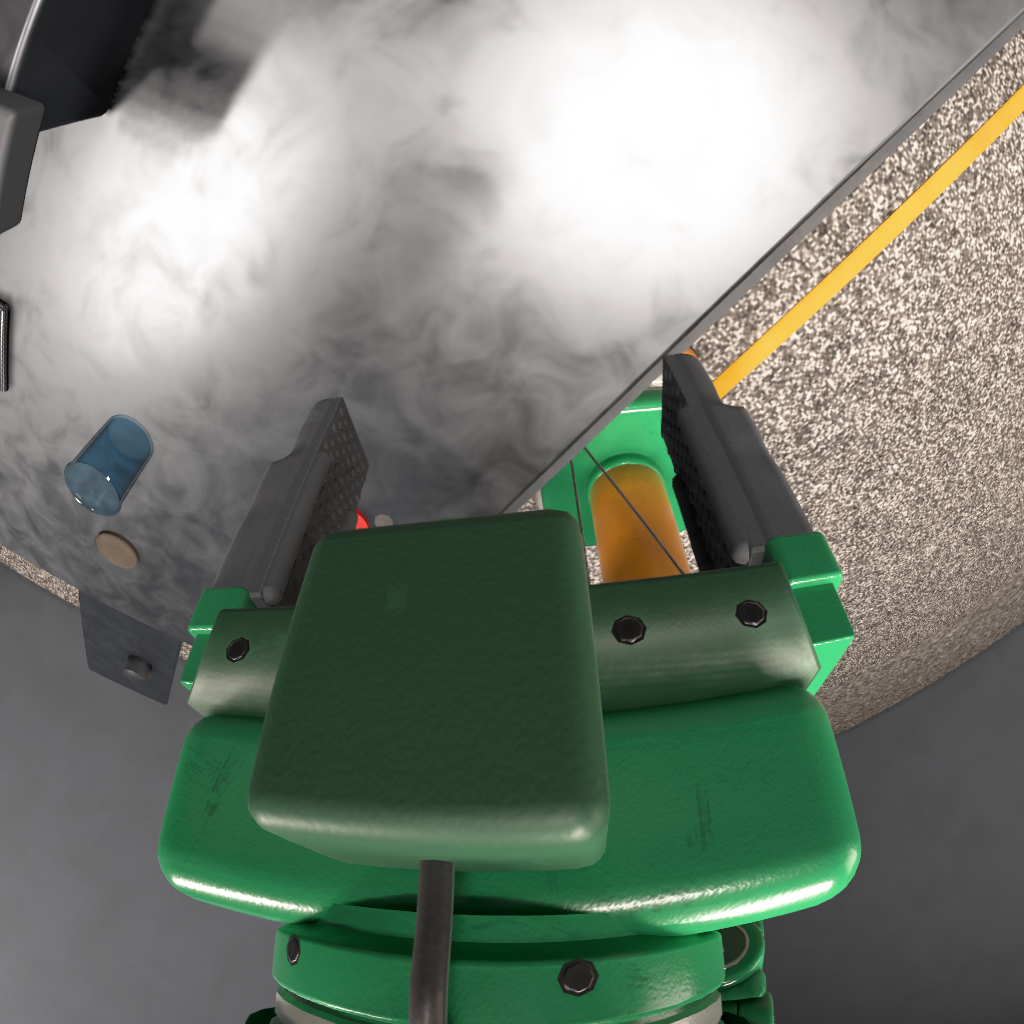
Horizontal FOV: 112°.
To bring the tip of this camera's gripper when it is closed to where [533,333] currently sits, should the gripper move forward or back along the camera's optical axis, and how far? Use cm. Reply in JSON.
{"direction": "forward", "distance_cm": 23.1}

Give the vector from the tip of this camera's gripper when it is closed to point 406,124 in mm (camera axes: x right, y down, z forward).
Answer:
(-67, -223, 116)

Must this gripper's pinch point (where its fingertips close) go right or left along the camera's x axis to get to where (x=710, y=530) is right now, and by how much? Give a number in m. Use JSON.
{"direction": "right", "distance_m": 0.047}

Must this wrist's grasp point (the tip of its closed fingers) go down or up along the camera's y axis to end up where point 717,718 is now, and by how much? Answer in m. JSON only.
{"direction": "down", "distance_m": 0.056}

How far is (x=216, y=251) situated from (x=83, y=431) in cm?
28.7

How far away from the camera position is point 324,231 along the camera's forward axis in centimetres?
32.2

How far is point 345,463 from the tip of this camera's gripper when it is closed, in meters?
0.05

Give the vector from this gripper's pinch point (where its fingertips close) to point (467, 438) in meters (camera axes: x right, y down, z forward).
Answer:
(-0.037, -0.034, 0.301)

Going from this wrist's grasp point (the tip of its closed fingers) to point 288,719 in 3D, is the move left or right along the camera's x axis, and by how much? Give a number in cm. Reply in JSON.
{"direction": "left", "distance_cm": 1.8}

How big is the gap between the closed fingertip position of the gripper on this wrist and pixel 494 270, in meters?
0.24

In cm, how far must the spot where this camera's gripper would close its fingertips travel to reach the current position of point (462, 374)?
27.1

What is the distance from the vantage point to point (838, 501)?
160.9 cm

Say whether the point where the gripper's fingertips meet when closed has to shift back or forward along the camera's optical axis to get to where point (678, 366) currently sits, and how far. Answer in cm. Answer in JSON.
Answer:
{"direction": "back", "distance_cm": 2.0}

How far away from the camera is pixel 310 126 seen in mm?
266

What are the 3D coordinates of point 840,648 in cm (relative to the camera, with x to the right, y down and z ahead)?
(5.5, 2.3, 7.3)

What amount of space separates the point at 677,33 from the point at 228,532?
2.066 feet

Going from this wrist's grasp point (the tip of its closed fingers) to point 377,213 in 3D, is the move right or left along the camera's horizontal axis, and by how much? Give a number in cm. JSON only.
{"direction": "left", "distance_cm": 9.2}

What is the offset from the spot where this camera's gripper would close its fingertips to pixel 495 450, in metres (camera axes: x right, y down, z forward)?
(-0.013, -0.025, 0.311)

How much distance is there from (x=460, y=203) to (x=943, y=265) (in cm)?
147.3

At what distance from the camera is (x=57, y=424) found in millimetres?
422
